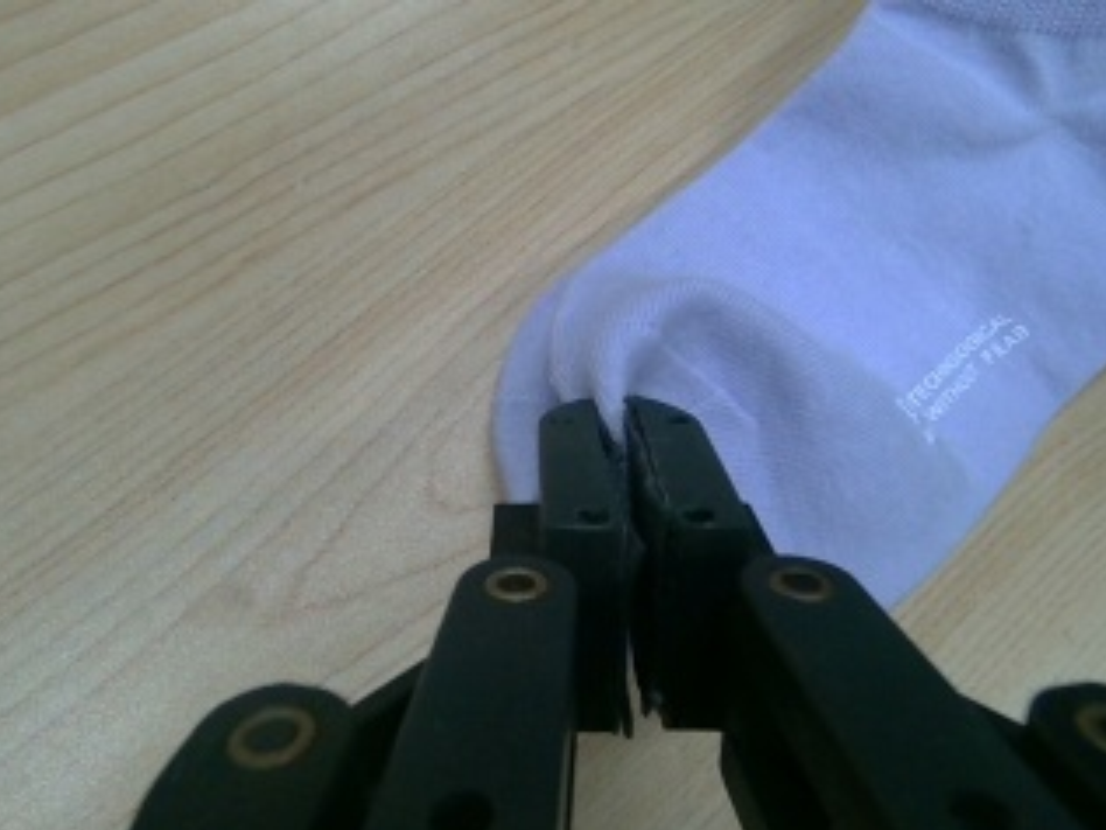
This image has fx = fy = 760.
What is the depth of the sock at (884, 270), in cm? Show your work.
Actual span ~ 8.2 cm
Edges: (753, 133), (1037, 429)
Span in pixels = sqrt((1037 - 753)**2 + (429 - 133)**2) = 410 px
Distance from the camera = focal length * actual span / span in pixels = 760 * 8.2 / 410 = 15.2 cm
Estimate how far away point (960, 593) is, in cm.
13.6
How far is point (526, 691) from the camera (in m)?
0.059
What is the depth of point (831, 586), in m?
0.070
